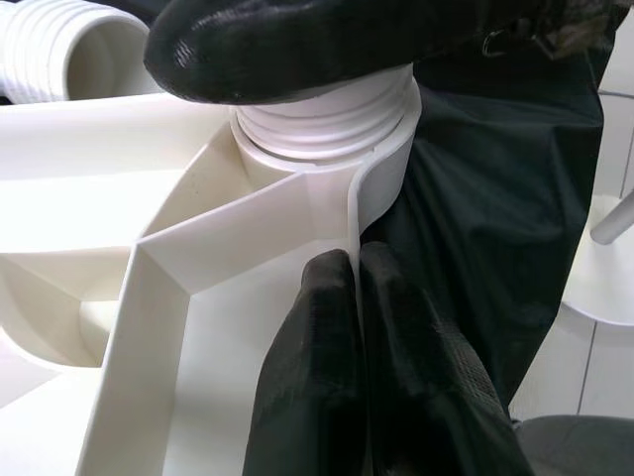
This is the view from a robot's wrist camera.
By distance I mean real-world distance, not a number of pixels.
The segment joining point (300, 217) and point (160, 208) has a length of 1.6 inches.
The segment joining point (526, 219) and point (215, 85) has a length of 4.1 inches.
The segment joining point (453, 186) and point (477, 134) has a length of 0.9 inches.
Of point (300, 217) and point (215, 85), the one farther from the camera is point (300, 217).
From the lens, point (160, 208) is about 4.6 inches away.
